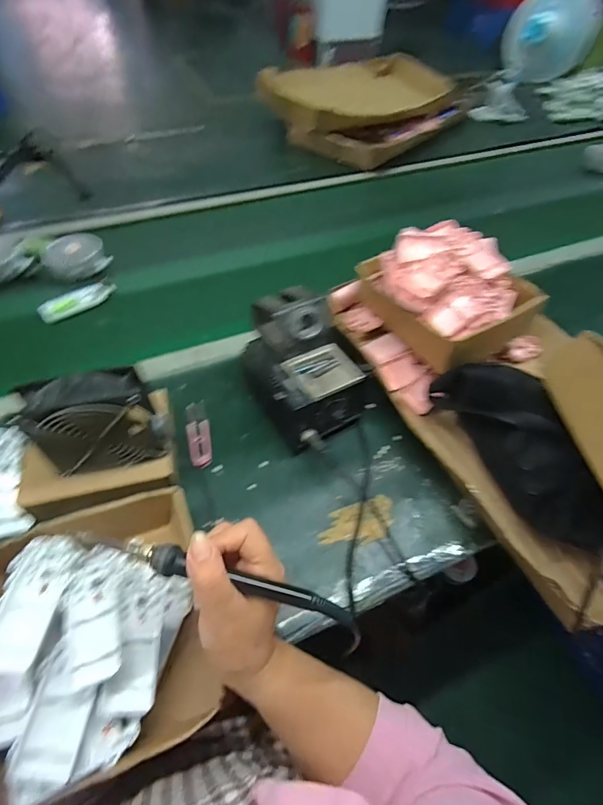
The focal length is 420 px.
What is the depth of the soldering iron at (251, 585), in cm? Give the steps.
Edge pixels: (78, 533), (357, 646)
Actual size parallel to the image plane ≈ 21.2 cm
Size in the image = sqrt((357 - 78)^2 + (646 - 533)^2) = 301 px
Distance from the camera = focal length * actual size / size in the image = 420 * 21.2 / 301 = 29.6 cm
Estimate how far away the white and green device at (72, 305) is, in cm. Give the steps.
Edge pixels: (39, 317), (115, 286)
Actual size parallel to the image plane ≈ 14.0 cm
Size in the image = sqrt((115 - 39)^2 + (317 - 286)^2) = 82 px
Distance from the camera = focal length * actual size / size in the image = 420 * 14.0 / 82 = 71.7 cm
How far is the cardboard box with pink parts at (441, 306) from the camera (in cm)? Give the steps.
Edge pixels: (398, 234), (503, 349)
Actual size parallel to the image plane ≈ 23.5 cm
Size in the image = sqrt((503 - 398)^2 + (349 - 234)^2) = 156 px
Distance from the camera = focal length * actual size / size in the image = 420 * 23.5 / 156 = 63.3 cm
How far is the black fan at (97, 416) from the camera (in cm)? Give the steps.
Edge pixels: (7, 424), (150, 399)
Actual size parallel to the image plane ≈ 15.3 cm
Size in the image = sqrt((150 - 7)^2 + (424 - 399)^2) = 145 px
Distance from the camera = focal length * actual size / size in the image = 420 * 15.3 / 145 = 44.3 cm
